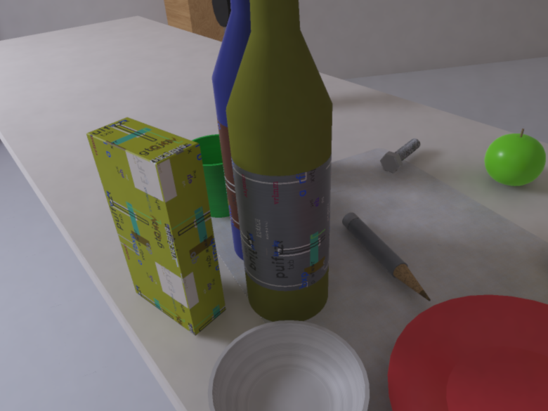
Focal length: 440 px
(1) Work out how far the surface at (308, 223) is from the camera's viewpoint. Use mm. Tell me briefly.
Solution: About 333 mm from the camera.
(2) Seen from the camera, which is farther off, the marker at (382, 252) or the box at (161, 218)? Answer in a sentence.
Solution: The marker is deeper.
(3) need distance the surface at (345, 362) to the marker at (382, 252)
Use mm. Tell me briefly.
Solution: Best guess: 138 mm.
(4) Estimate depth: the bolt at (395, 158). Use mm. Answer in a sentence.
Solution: It's 580 mm away.
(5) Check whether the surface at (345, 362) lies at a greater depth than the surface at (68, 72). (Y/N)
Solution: N
